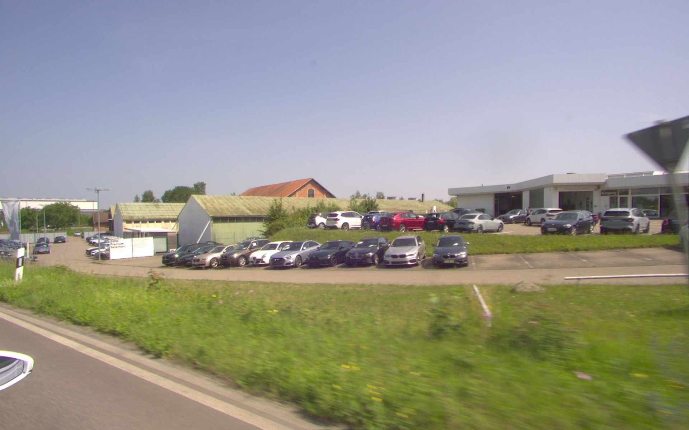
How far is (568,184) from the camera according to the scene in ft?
138

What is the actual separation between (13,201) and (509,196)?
220ft

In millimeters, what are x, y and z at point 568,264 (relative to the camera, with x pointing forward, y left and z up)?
(16093, -10193, -1912)

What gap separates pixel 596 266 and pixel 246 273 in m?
17.3

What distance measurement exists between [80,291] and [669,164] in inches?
364

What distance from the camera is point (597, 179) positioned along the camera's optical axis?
41.5m

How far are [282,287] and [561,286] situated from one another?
964 cm

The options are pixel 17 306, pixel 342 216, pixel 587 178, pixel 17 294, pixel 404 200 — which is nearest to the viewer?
pixel 17 306

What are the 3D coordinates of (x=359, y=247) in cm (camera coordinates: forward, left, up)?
(2151, -90, -151)

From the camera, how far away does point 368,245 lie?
834 inches

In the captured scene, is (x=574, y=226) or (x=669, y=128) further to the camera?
(x=574, y=226)

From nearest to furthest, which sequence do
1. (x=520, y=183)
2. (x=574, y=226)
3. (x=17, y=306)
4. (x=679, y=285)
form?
(x=17, y=306) < (x=679, y=285) < (x=574, y=226) < (x=520, y=183)

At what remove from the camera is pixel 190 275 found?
20.7 meters

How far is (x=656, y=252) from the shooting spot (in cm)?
1773

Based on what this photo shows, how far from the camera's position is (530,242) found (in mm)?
21286

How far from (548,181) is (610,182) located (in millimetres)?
6297

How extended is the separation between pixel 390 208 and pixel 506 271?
53532 mm

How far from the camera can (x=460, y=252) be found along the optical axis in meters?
17.3

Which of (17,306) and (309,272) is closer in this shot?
(17,306)

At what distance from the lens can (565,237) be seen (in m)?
21.3

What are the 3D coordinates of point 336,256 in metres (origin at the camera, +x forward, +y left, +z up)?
(21.62, 0.55, -2.06)

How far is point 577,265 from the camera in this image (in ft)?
51.7

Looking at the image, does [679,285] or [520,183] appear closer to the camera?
[679,285]
